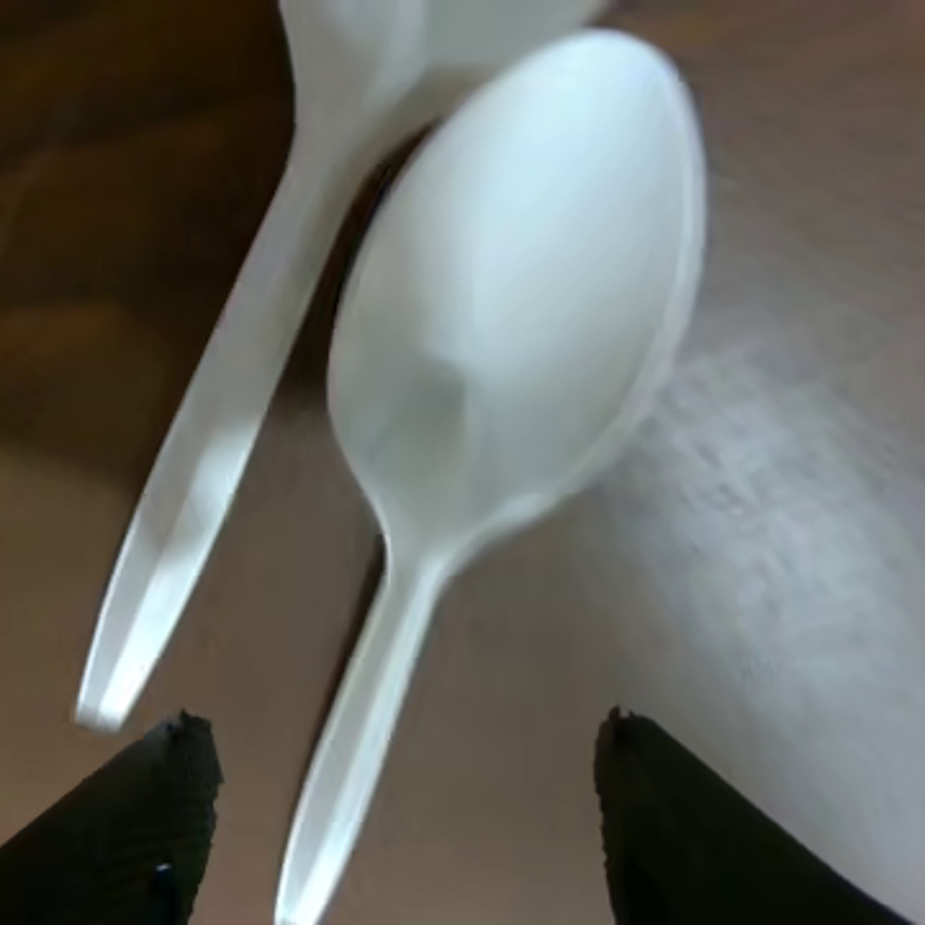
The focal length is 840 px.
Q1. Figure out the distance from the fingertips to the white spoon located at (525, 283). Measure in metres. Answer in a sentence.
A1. The straight-line distance between the gripper tips and the white spoon located at (525, 283) is 0.056 m.

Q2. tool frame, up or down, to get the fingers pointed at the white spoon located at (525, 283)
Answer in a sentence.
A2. In gripper coordinates, pointing straight at the white spoon located at (525, 283) requires the gripper to move up.

